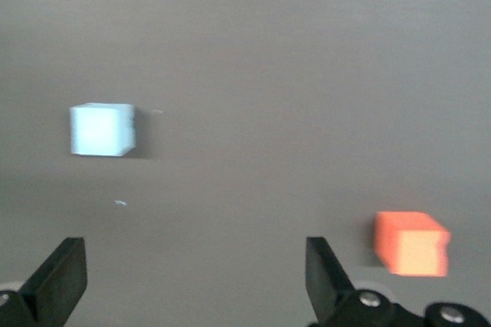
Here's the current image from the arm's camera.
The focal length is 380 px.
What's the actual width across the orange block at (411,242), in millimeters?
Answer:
Best guess: 93 millimeters.
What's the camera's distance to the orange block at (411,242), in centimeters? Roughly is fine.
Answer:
It's about 49 centimeters away.
